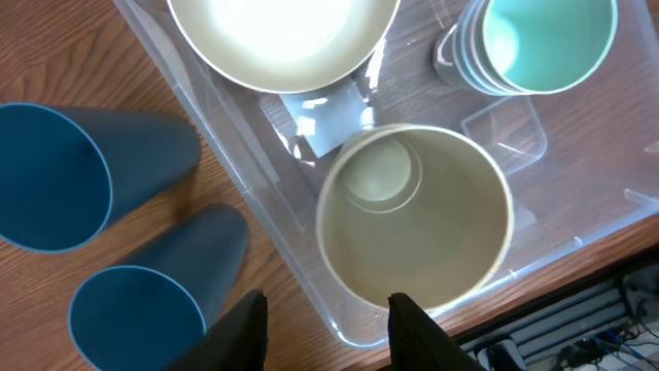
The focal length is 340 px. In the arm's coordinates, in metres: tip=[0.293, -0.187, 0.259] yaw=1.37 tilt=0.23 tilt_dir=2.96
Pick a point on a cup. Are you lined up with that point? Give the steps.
Cup: pixel (78, 184)
Spot straight below the gripper: (331, 162)
Offset right in the picture ≈ -0.204 m
Offset up in the picture ≈ -0.008 m
Picture right, in the arm's axes = (cos(yaw), sin(yaw)) = (cos(1.37), sin(1.37)) = (0.199, 0.980)
Picture up, in the arm's axes = (-sin(yaw), cos(yaw)) = (-0.980, 0.199)
Move = offset right × picture right + offset up × picture up = -0.204 × (0.199, 0.980) + (-0.008) × (-0.980, 0.199) = (-0.033, -0.202) m
Target = tip + move = (0.293, -0.187) + (-0.033, -0.202) = (0.260, -0.389) m
Distance to move = √((-0.033)² + (-0.202)²) = 0.205 m
Lined up (within 0.02 m)? 0.205 ≥ 0.02, so no
